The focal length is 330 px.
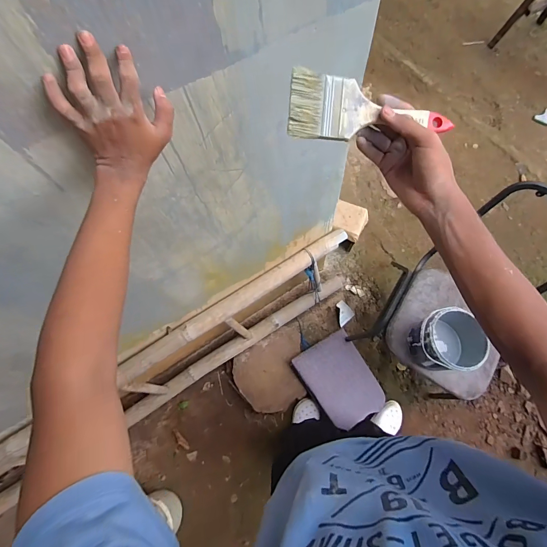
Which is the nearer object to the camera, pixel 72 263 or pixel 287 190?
pixel 72 263

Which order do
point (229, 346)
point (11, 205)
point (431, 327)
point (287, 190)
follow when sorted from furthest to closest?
point (229, 346) > point (431, 327) > point (287, 190) > point (11, 205)

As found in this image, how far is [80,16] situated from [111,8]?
0.03m

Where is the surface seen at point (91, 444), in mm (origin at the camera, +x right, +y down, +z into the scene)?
(-146, 136, 295)

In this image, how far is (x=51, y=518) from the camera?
0.26 meters

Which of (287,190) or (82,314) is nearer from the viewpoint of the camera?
(82,314)

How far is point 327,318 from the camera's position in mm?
1647

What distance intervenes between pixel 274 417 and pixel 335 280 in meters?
0.66

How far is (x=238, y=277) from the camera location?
114.7 cm

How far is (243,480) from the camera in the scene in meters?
1.45

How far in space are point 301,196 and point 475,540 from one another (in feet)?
2.55

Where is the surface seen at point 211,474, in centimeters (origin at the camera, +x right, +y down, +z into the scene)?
(-24.5, 82.1, 147.0)

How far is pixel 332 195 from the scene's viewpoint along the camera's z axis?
1017 mm

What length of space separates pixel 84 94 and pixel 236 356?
1.32m

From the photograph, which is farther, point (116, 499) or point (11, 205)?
point (11, 205)

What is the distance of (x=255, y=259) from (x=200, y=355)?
715mm

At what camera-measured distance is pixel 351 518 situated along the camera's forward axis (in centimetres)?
33.6

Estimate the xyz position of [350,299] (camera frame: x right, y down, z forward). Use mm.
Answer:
(404, 127, 1684)

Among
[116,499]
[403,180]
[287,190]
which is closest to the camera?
[116,499]

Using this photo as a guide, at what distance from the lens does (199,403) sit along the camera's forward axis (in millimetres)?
1543

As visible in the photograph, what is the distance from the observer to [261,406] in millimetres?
1464

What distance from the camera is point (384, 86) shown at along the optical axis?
2.06 meters

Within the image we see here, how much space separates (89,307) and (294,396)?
123.8 cm
